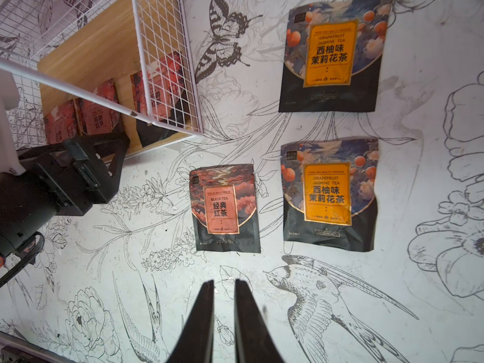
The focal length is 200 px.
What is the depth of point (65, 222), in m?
0.356
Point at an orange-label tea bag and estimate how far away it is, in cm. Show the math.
Location: (219, 195)
Edge pixels: (218, 186), (223, 233)
Apparent size = sqrt((223 - 218)**2 + (233 - 186)**2) = 47 px
Real size ~ 5.0 cm
Depth = focal length * real size / apparent size = 200 * 5.0 / 47 = 21.3 cm
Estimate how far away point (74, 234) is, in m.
0.346
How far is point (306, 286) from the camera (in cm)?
19.7
